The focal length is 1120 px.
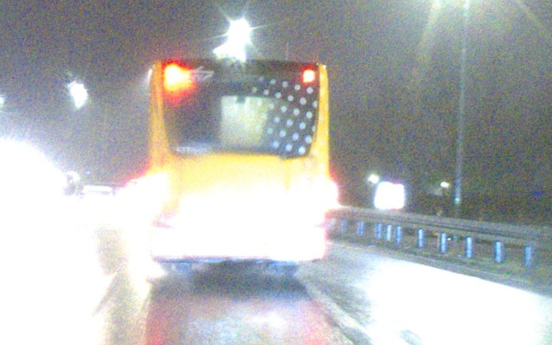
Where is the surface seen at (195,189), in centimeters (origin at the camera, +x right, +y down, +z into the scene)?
(-107, 22, 1488)

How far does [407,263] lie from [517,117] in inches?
1298

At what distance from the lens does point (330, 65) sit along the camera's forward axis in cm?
1517

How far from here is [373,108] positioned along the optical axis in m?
52.7

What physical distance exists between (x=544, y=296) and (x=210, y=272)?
456cm

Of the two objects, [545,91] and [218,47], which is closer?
[218,47]

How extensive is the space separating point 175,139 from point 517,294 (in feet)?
17.0

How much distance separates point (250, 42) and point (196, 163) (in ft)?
5.68

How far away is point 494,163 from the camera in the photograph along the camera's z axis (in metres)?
41.6

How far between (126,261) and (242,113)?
2421 mm

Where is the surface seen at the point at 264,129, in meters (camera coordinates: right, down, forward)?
(-0.15, -0.55, 15.01)

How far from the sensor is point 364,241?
25573mm

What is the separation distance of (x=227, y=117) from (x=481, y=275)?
18.7ft

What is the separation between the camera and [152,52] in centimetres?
1496

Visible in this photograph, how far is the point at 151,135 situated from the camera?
14926mm

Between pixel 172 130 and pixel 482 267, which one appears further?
pixel 482 267

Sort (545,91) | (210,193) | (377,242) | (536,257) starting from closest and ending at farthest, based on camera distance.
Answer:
(210,193) < (536,257) < (377,242) < (545,91)

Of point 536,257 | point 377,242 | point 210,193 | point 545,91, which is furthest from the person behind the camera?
point 545,91

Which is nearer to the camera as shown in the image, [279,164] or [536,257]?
[279,164]

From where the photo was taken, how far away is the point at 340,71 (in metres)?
15.0

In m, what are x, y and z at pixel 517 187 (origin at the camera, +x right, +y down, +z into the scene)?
(9.08, 0.52, 41.82)

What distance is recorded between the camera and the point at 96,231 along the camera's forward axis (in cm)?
3034

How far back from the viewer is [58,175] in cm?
3180
